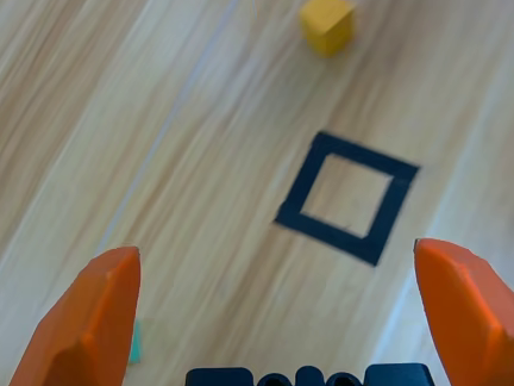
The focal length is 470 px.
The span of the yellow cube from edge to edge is 5.5 centimetres.
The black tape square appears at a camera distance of 44.7 centimetres.
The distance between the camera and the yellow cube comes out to 43.5 centimetres.
